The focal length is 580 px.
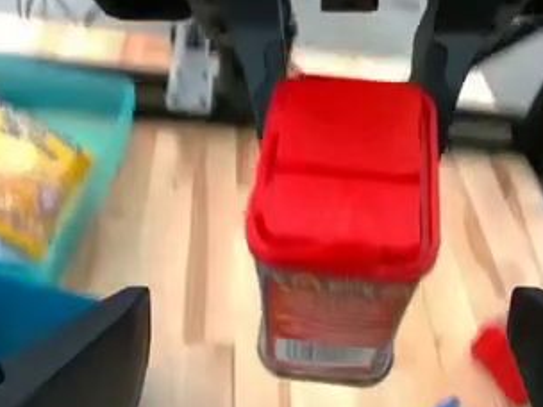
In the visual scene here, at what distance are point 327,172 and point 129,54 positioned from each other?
628 mm

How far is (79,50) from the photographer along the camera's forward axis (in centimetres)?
71.2

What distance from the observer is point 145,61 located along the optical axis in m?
0.715

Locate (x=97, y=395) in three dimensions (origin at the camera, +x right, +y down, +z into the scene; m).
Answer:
(-0.025, 0.027, 0.082)

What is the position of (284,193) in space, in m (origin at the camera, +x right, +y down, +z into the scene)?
(0.003, -0.002, 0.144)

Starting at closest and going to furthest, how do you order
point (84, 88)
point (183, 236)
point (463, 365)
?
point (463, 365)
point (183, 236)
point (84, 88)

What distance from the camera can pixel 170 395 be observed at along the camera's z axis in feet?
1.426

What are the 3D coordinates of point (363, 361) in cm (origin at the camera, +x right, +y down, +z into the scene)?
(2.8, 4.8, 17.6)

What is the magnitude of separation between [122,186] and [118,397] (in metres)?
0.504

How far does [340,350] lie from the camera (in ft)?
0.562

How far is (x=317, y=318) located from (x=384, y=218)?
0.117 feet

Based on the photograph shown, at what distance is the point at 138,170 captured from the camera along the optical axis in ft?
1.956

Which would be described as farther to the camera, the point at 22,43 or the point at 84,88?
the point at 22,43

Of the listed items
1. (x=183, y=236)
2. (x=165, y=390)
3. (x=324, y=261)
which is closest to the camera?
(x=324, y=261)

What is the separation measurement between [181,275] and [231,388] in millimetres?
114

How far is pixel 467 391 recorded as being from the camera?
18.64 inches

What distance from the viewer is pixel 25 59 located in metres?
0.684

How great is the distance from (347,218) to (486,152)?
0.630 meters

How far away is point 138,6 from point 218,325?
32.3 centimetres

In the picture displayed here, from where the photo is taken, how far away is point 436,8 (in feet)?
0.554

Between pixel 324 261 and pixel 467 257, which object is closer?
pixel 324 261

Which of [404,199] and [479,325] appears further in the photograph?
[479,325]

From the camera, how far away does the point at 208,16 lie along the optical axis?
7.20 inches
